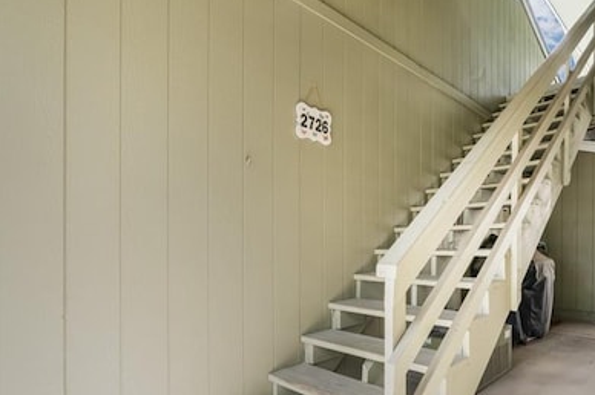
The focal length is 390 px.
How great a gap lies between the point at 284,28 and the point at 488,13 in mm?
3037

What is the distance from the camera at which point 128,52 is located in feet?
6.18

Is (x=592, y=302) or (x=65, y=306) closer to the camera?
(x=65, y=306)

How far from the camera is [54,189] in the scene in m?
1.66

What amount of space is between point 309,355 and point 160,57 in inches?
66.8

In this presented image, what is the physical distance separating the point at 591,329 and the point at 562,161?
7.55 feet

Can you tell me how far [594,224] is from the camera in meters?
4.34

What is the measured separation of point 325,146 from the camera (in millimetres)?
2571

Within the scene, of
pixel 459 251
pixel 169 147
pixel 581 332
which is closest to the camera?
pixel 459 251

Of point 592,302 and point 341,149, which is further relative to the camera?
point 592,302

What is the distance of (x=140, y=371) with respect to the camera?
1.75m

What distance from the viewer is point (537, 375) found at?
8.49 feet

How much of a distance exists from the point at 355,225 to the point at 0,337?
73.2 inches

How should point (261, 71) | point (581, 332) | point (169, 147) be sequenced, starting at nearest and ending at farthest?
point (169, 147) < point (261, 71) < point (581, 332)

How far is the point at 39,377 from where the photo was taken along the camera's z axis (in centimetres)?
155

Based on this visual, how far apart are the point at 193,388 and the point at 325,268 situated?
100cm

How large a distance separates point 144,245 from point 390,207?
5.79 ft

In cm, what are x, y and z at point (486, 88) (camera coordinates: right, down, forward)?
(213, -121, 423)

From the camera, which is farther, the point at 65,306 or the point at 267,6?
the point at 267,6

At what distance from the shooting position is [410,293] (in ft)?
8.38

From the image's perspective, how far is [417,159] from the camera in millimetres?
3238

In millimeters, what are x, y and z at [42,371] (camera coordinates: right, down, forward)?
(-909, 649, 1560)

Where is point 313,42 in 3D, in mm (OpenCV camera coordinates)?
(135, -947, 2586)
